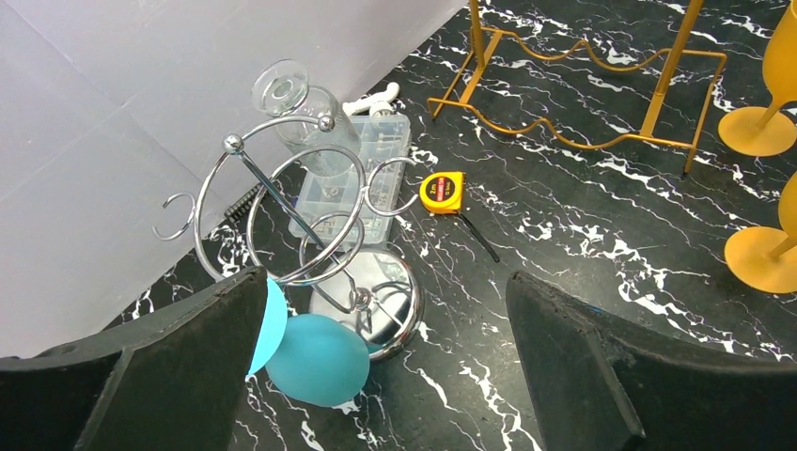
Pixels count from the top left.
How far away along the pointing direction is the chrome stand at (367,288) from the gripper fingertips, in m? 0.185m.
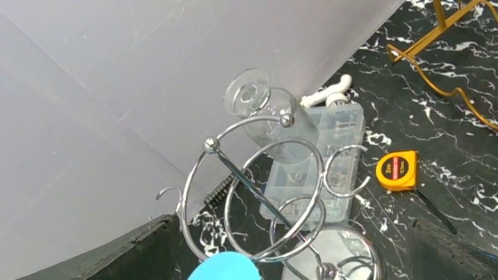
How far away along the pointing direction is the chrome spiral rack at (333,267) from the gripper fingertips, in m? 0.159m.
